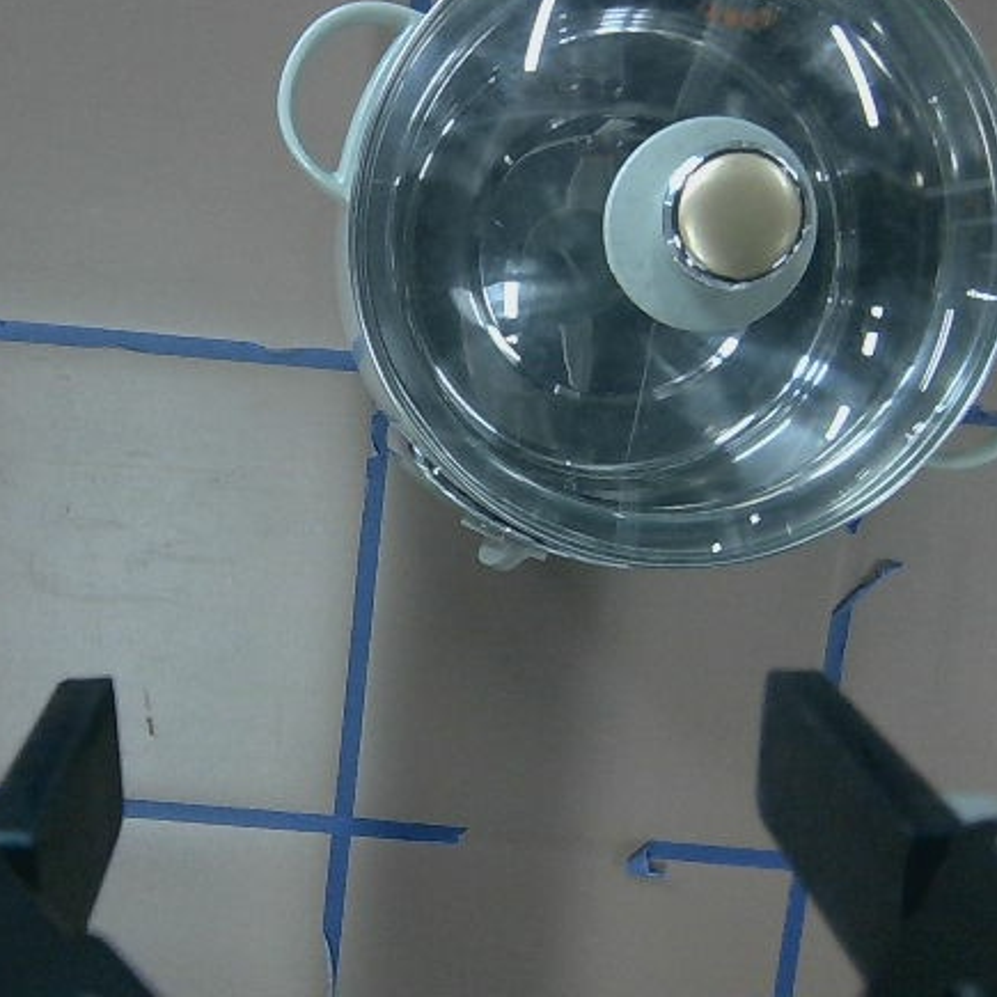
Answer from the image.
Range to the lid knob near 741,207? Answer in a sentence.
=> The photo places the lid knob near 741,207 at a depth of 31.9cm.
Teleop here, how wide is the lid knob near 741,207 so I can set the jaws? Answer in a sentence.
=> The physical width of the lid knob near 741,207 comes out to 3.8cm.
